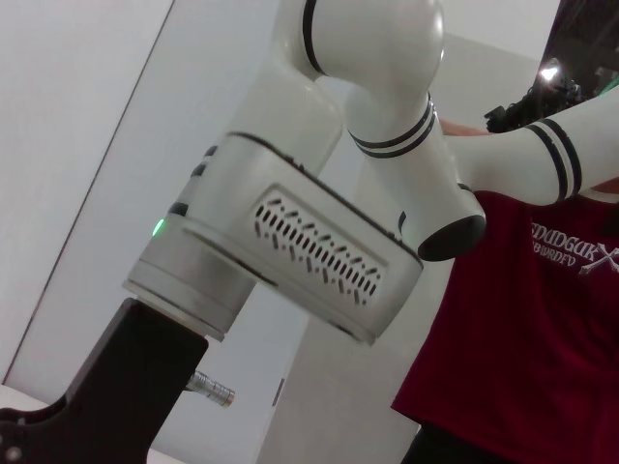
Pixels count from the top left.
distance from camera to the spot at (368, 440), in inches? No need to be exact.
The spot at (368, 440) sits about 72 inches away.
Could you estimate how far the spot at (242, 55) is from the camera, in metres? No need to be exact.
Approximately 0.98 metres.
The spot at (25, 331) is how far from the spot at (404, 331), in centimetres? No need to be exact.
~124 centimetres
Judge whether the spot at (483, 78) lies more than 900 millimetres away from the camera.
yes
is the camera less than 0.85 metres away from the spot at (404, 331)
no
